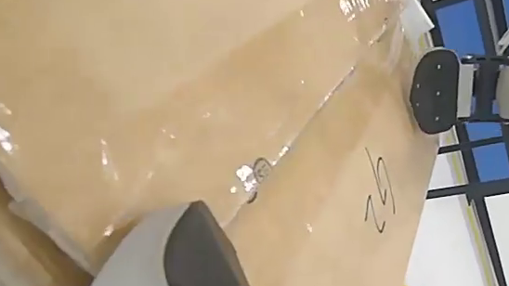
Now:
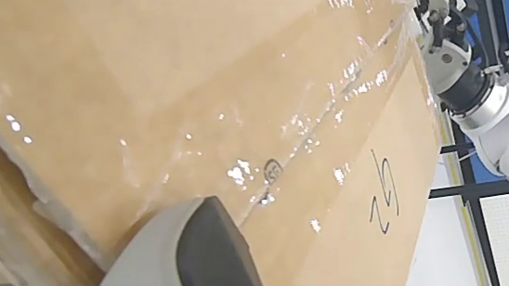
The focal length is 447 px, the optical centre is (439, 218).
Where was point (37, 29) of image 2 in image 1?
[7, 29]
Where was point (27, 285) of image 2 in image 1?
out of view
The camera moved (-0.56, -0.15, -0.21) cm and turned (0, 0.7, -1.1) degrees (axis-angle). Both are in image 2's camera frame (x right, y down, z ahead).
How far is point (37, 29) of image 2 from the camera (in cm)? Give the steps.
Match in image 1: (7, 29)
Lens distortion: too large to triangulate
Depth by eye ≈ 7.7 cm
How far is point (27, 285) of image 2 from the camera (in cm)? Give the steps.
Match in image 1: out of view, so can't triangulate
Depth by eye ≈ 8.4 cm
